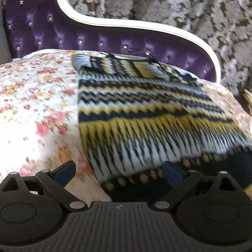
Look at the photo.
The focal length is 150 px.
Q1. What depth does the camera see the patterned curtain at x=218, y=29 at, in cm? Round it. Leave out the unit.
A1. 45

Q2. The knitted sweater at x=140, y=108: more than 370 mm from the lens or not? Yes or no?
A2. No.

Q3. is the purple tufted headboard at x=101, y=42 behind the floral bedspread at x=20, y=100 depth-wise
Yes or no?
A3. Yes.

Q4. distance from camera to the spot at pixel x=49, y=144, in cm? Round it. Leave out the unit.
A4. 18

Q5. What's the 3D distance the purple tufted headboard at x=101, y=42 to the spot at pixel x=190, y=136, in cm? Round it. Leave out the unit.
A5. 50

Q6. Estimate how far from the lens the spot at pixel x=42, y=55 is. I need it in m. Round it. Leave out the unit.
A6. 0.43

